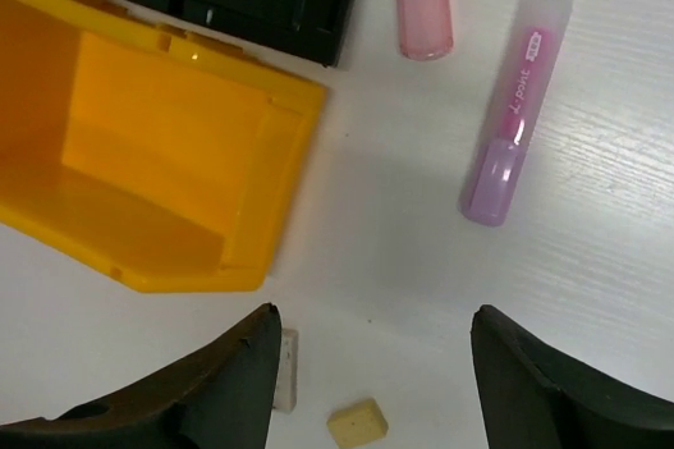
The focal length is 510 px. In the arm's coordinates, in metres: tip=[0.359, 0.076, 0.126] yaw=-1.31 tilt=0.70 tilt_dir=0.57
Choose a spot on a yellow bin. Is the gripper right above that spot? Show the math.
Yellow bin: pixel (138, 146)
Where the gripper would land: (440, 232)
Gap right in the image ≈ -0.190 m
Gap up in the image ≈ 0.049 m
Image right, in the arm's axes = (cos(yaw), sin(yaw)) = (cos(-1.31), sin(-1.31)) = (0.258, -0.966)
Image up, in the arm's axes = (-sin(yaw), cos(yaw)) = (0.966, 0.258)
Move = gap right * image right + gap up * image up = -0.190 * (0.258, -0.966) + 0.049 * (0.966, 0.258) = (-0.002, 0.196) m
Target = tip + move = (0.359, 0.076) + (-0.002, 0.196) = (0.357, 0.272) m
Distance to move = sqrt((-0.002)^2 + 0.196^2) = 0.196 m
Lined up (within 0.02 m)? 0.196 >= 0.02, so no
